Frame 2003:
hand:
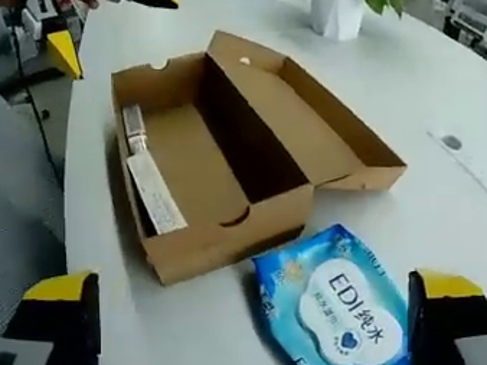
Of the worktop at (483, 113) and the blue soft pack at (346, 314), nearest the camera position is the blue soft pack.
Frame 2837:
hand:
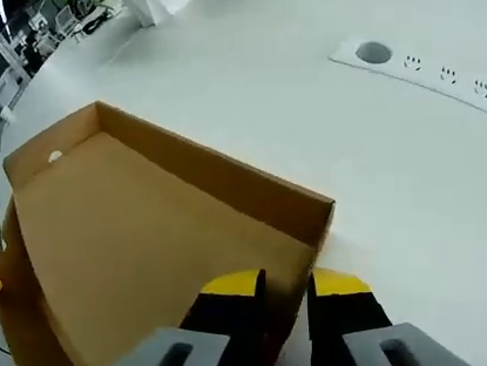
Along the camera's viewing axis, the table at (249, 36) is 29.2 cm out.
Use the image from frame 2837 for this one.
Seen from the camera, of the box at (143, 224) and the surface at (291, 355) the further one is the box at (143, 224).
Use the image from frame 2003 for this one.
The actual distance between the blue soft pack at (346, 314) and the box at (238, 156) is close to 24.8 cm.
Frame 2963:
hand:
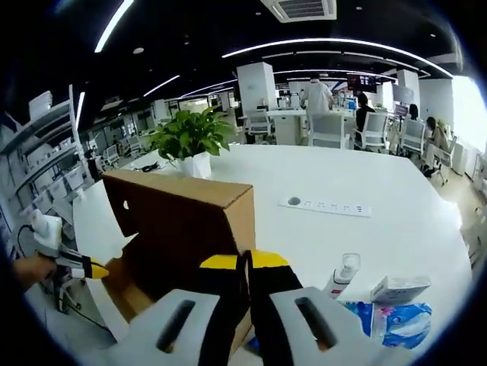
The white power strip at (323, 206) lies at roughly 43.8 cm from the camera.
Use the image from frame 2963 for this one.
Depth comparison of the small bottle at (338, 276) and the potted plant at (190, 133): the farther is the potted plant.
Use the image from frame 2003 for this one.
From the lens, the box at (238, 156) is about 41.0 cm away.
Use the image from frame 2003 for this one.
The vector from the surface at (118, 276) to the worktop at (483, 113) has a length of 73.7 cm.
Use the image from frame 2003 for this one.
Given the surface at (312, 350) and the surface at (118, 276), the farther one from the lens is the surface at (118, 276).
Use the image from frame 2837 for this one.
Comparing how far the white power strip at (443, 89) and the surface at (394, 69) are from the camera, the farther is the surface at (394, 69).
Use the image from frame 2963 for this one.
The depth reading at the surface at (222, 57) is 371.9 cm.
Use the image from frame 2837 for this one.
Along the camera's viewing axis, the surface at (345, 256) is 15.5 cm out.
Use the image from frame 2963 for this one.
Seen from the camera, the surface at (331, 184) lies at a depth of 53.4 cm.
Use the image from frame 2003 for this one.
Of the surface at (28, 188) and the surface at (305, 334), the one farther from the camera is the surface at (28, 188).
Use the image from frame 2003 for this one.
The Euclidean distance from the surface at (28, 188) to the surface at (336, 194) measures 42.3 cm.
